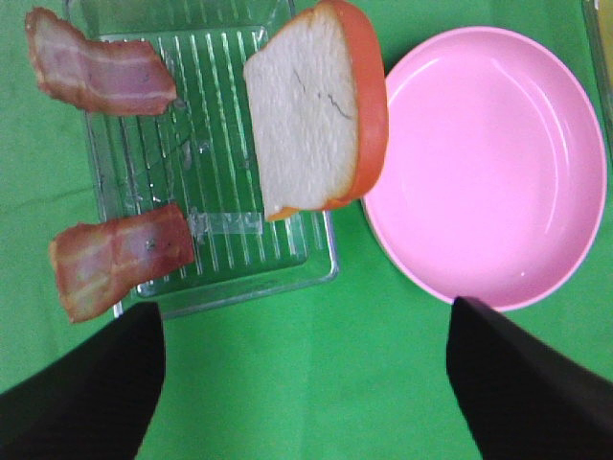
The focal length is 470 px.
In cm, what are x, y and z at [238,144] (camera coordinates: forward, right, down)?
(33.2, -4.7, -4.6)

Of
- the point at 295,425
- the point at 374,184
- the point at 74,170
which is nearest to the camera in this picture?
the point at 374,184

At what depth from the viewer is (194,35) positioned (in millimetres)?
328

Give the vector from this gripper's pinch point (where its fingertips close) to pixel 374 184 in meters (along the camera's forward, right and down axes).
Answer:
(0.110, 0.034, -0.044)

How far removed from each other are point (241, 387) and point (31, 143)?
0.690ft

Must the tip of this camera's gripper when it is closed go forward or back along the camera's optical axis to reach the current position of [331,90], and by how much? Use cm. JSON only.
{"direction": "forward", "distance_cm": 11.0}

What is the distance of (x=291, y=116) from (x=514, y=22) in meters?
0.25

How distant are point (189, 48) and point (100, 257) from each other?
6.36 inches

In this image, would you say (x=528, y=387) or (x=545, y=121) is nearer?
(x=528, y=387)

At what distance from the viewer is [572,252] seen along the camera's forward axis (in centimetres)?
37.7

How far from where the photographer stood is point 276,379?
33.5cm

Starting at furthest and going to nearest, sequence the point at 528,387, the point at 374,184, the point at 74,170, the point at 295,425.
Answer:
the point at 295,425
the point at 74,170
the point at 374,184
the point at 528,387

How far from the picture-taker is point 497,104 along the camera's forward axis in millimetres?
384

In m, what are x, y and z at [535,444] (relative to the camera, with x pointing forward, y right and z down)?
(0.082, 0.040, 0.040)

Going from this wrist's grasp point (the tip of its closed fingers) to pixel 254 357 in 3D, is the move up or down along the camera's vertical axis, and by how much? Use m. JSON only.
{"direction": "down", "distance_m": 0.072}

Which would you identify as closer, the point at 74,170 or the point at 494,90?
the point at 74,170

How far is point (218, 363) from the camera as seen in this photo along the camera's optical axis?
0.32 metres

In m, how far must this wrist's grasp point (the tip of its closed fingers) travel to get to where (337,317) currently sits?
0.23

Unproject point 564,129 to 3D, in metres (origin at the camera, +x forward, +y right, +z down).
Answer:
(0.391, 0.213, -0.065)

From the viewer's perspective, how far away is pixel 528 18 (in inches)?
15.98

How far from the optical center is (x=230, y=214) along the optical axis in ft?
1.07

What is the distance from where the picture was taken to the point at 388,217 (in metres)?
0.35

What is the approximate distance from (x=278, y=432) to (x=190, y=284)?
0.401 ft

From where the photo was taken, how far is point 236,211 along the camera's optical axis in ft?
1.08

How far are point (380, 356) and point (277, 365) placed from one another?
0.08m

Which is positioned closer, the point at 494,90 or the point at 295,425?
the point at 295,425

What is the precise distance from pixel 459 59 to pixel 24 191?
32.0cm
